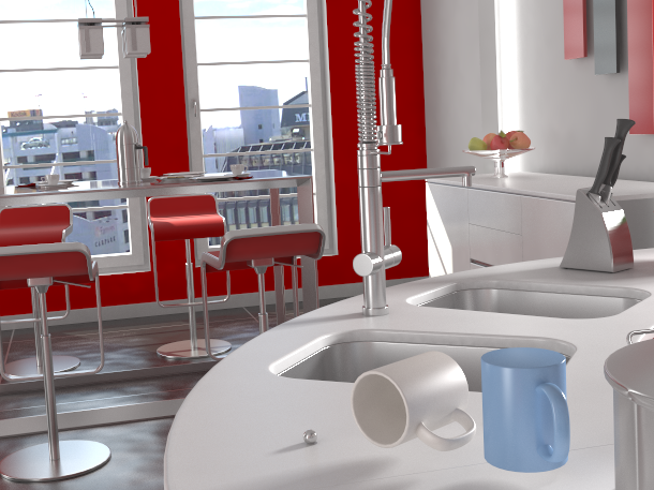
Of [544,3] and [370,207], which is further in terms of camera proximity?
[544,3]

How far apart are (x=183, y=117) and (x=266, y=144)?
62 cm

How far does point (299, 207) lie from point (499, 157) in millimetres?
1411

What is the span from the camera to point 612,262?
204 centimetres

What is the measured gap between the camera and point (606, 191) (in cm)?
207

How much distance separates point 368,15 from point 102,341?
244 cm

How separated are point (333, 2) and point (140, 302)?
2419 mm

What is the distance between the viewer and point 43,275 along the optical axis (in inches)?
133

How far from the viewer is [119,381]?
4.74m

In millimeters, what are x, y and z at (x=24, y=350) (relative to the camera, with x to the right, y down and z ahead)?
(-1761, 610, 5530)

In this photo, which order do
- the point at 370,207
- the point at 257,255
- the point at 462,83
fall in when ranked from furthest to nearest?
the point at 462,83, the point at 257,255, the point at 370,207

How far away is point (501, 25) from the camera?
592 cm

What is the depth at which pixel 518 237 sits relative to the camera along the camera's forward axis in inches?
174

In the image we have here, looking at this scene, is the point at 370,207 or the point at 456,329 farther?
the point at 370,207

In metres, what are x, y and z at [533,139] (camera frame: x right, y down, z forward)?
(1.23, -0.62, 5.64)

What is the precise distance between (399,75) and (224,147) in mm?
1325

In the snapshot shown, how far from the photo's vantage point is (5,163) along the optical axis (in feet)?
20.1

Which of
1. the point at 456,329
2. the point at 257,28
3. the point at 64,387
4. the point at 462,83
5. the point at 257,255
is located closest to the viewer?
the point at 456,329

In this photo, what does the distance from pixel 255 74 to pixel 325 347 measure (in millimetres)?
5110

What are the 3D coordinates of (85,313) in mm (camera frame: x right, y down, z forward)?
(-1586, 449, 6235)

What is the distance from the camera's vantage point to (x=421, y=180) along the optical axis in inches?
267

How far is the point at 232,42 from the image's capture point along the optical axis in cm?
643

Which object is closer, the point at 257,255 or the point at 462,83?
the point at 257,255
